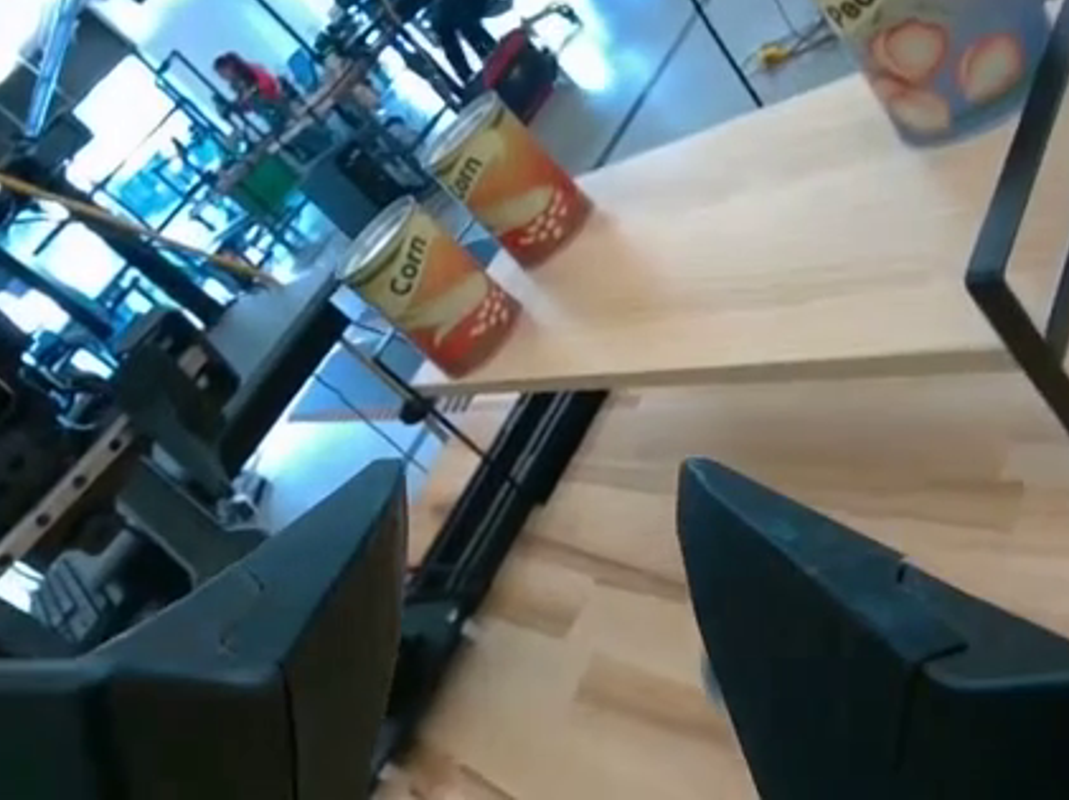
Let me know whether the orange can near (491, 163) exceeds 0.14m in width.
No.
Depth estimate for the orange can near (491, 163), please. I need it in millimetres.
Around 517mm.
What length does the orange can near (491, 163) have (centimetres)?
Around 10.2cm.
